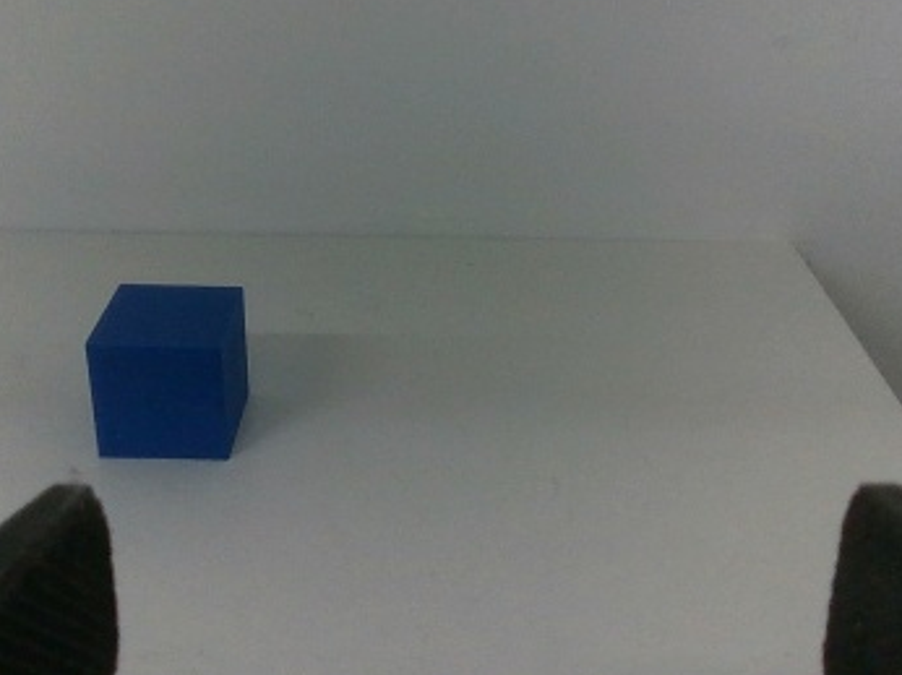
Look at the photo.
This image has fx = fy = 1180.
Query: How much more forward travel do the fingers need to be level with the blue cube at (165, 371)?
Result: 296 mm
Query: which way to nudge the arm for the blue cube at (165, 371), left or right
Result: Left
